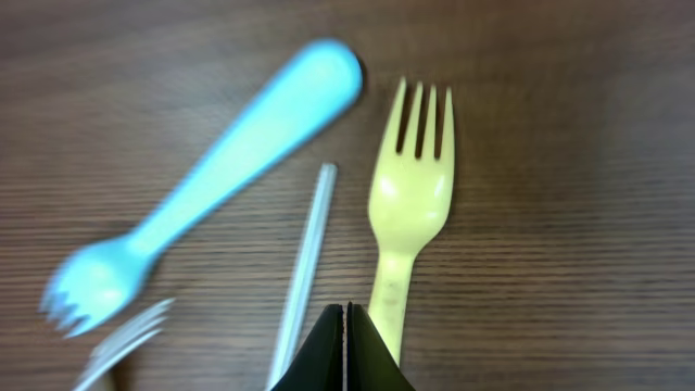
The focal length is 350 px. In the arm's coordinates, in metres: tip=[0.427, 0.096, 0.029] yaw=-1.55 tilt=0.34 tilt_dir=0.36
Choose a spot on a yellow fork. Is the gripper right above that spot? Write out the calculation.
Yellow fork: pixel (414, 180)
Spot straight below the gripper: (357, 275)
Gap right in the image: about 0.018 m
Gap up in the image: about 0.037 m
Image right, in the arm's axes = (cos(yaw), sin(yaw)) = (cos(-1.55), sin(-1.55)) = (0.021, -1.000)
Image up, in the arm's axes = (-sin(yaw), cos(yaw)) = (1.000, 0.021)
Move = gap right * image right + gap up * image up = 0.018 * (0.021, -1.000) + 0.037 * (1.000, 0.021) = (0.037, -0.017) m
New position = tip + move = (0.427, 0.096) + (0.037, -0.017) = (0.464, 0.079) m
Distance to move = sqrt(0.037^2 + (-0.017)^2) = 0.041 m
Lined up (within 0.02 m)? 0.041 >= 0.02, so no
